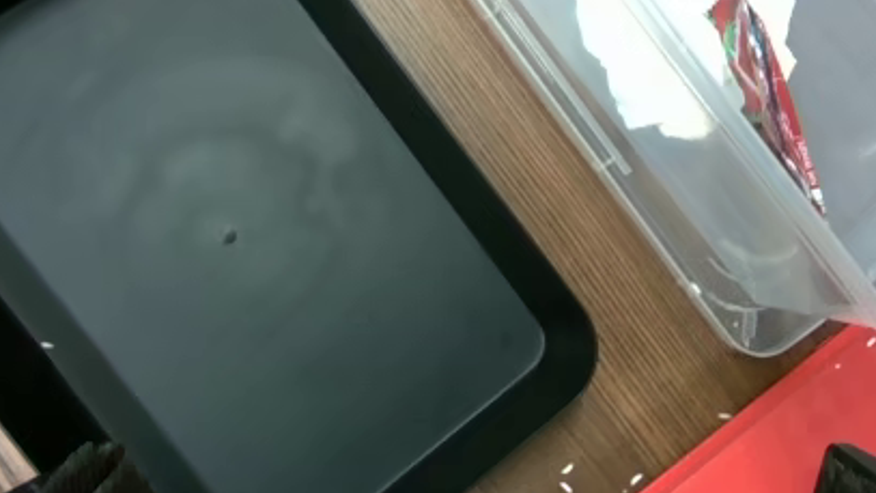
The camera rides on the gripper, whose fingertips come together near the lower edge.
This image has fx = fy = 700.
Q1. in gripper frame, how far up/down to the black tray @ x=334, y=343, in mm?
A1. The gripper should go 99 millimetres down.

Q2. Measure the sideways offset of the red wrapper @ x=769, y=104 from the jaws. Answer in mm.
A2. Best guess: 112 millimetres to the right.

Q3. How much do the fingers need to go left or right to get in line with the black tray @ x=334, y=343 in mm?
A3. Around 62 millimetres to the left.

